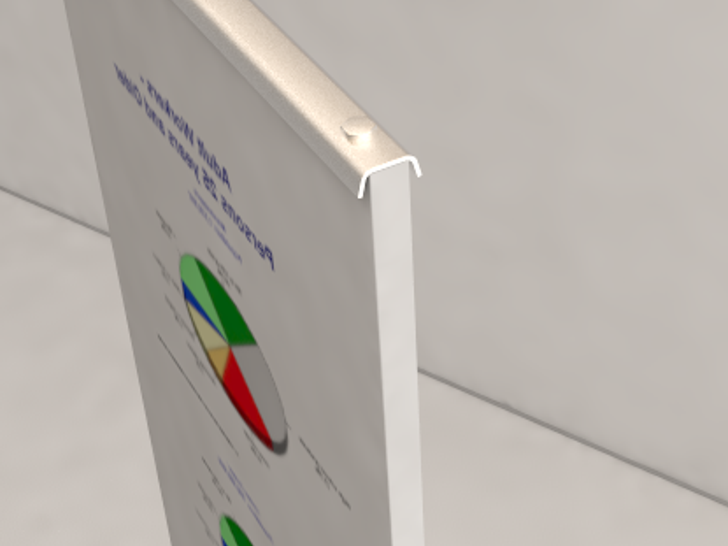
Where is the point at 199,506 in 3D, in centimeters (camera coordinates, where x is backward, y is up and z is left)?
(-179, -27, 19)

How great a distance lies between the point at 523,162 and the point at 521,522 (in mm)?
806

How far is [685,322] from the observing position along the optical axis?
3288mm

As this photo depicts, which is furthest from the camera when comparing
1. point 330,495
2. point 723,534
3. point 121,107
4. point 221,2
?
point 723,534

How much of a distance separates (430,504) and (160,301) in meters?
2.03

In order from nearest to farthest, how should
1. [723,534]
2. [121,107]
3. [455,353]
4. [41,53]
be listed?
[121,107]
[723,534]
[455,353]
[41,53]

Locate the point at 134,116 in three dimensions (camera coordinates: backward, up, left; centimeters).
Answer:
(-144, 15, 21)

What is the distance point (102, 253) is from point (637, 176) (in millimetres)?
1745

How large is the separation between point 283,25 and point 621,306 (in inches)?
38.1

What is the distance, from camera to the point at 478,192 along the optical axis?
343 cm

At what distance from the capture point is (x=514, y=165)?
10.9 ft

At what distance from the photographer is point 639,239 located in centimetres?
324

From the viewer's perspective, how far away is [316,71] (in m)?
1.05

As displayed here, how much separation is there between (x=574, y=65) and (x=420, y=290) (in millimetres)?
829

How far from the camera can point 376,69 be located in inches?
134

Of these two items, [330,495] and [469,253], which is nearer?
[330,495]

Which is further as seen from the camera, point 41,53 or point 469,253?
point 41,53

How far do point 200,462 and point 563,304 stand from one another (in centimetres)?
188

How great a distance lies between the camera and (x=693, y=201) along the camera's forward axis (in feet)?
10.2

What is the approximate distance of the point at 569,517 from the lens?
3.50m

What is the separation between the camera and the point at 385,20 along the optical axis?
3.31 m

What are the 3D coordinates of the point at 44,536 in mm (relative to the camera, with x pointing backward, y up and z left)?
(-3519, -607, 734)

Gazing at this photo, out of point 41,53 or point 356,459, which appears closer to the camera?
point 356,459
